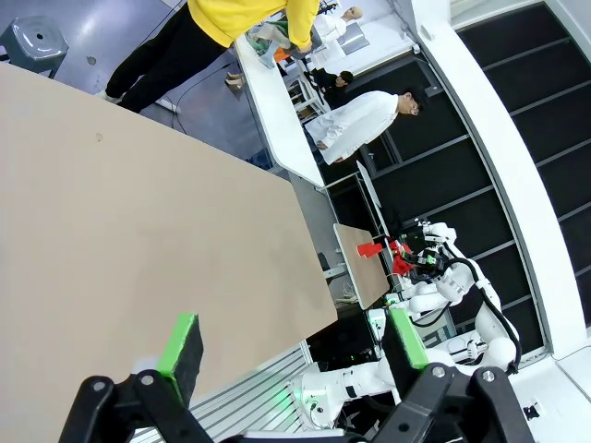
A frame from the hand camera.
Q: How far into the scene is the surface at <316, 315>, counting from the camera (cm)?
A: around 110.7 cm
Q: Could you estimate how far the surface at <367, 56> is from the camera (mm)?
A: around 4030 mm
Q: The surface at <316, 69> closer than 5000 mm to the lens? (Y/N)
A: Y
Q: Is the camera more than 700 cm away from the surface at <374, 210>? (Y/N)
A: N
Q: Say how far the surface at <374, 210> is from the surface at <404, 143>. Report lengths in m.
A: around 0.959 m
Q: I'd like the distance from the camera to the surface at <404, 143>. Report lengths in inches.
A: around 160.5 in
